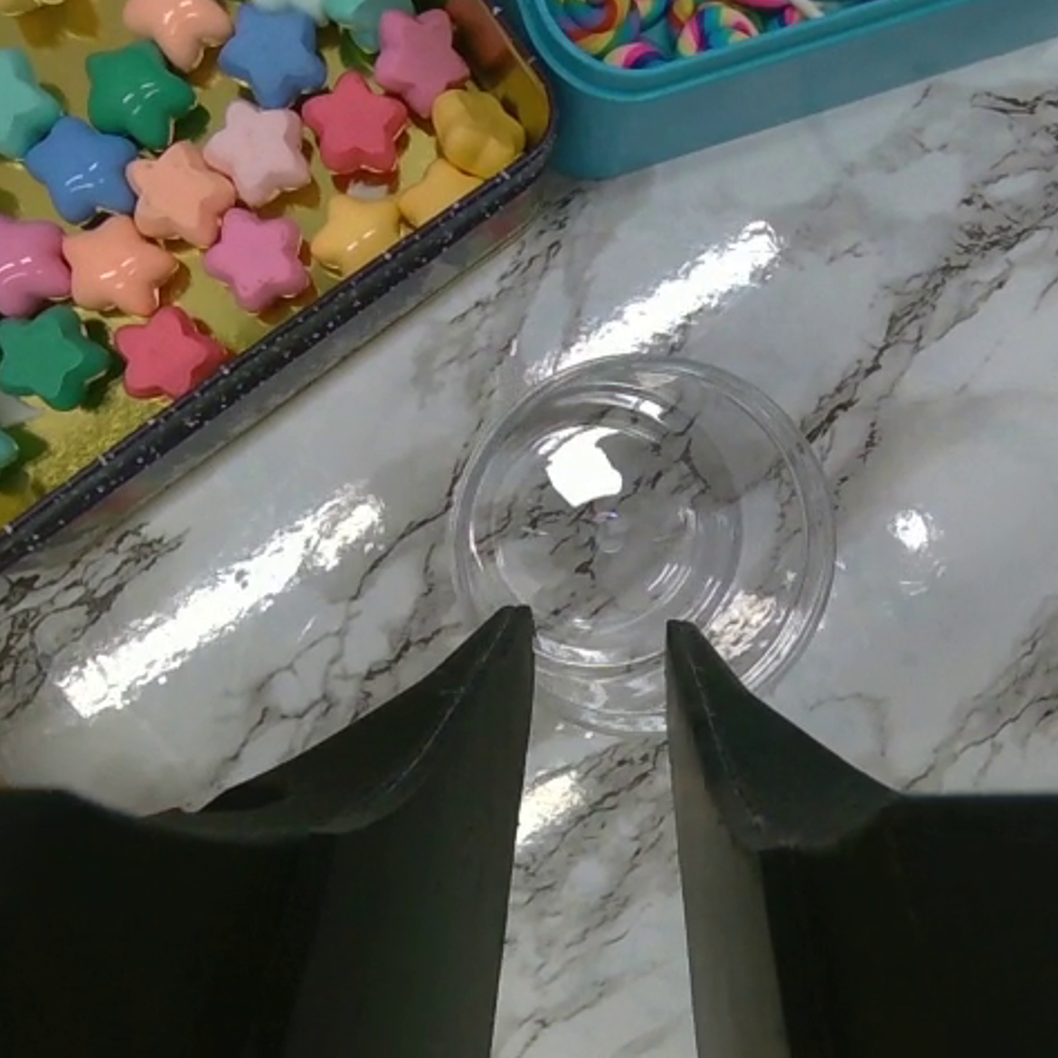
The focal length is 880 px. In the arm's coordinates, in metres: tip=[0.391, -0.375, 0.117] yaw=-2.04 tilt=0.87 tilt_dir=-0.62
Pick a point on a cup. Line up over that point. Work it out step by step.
Cup: pixel (645, 533)
Spot straight below the gripper: (545, 594)
Error right in the picture ~ 0.028 m
Error up in the picture ~ 0.016 m
Picture right, in the arm's axes = (cos(yaw), sin(yaw)) = (cos(-2.04), sin(-2.04)) = (-0.452, -0.892)
Picture up, in the arm's axes = (-sin(yaw), cos(yaw)) = (0.892, -0.452)
Move = error right * picture right + error up * picture up = 0.028 * (-0.452, -0.892) + 0.016 * (0.892, -0.452) = (0.002, -0.032) m
Target = tip + move = (0.391, -0.375) + (0.002, -0.032) = (0.393, -0.407) m
Length of the move = sqrt(0.002**2 + (-0.032)**2) = 0.032 m
Lined up already (within 0.02 m)? 0.032 >= 0.02, so no
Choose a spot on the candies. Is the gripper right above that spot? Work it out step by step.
Candies: pixel (202, 166)
Spot straight below the gripper: (545, 594)
Error right in the picture ~ -0.083 m
Error up in the picture ~ 0.105 m
Picture right, in the arm's axes = (cos(yaw), sin(yaw)) = (cos(-2.04), sin(-2.04)) = (-0.452, -0.892)
Picture up, in the arm's axes = (-sin(yaw), cos(yaw)) = (0.892, -0.452)
Move = error right * picture right + error up * picture up = -0.083 * (-0.452, -0.892) + 0.105 * (0.892, -0.452) = (0.131, 0.027) m
Target = tip + move = (0.391, -0.375) + (0.131, 0.027) = (0.522, -0.348) m
Length of the move = sqrt(0.131**2 + 0.027**2) = 0.134 m
Lined up (within 0.02 m)? 0.134 >= 0.02, so no
